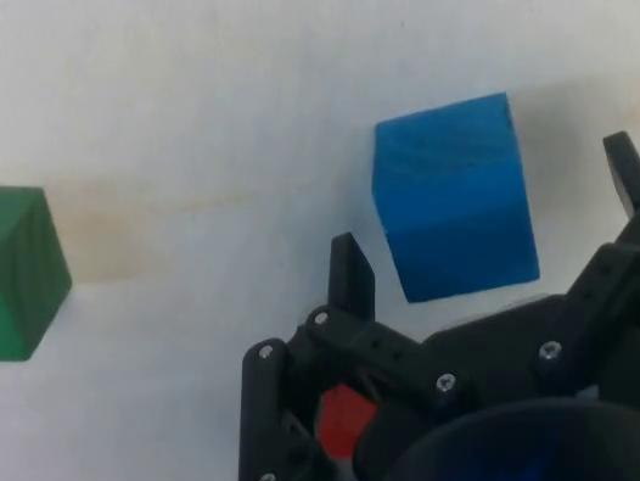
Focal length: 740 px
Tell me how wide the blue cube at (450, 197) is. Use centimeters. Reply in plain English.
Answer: A grasp on the blue cube at (450, 197) requires a jaw opening of about 4.7 cm.
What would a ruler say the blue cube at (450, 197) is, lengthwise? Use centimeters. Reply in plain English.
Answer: Along its longest axis, the blue cube at (450, 197) measures 6.7 cm.
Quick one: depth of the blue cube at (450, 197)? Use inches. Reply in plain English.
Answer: The range from the camera to the blue cube at (450, 197) is 9.3 in.
